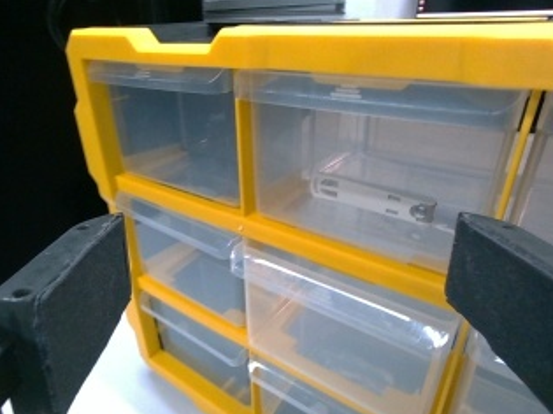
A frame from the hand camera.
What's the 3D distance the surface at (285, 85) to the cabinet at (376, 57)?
Approximately 1.7 in

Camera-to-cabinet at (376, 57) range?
Approximately 5.6 in

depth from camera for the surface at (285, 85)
Approximately 6.6 in

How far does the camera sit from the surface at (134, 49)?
Approximately 8.2 in

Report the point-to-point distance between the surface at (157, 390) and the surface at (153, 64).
Approximately 11.9 in

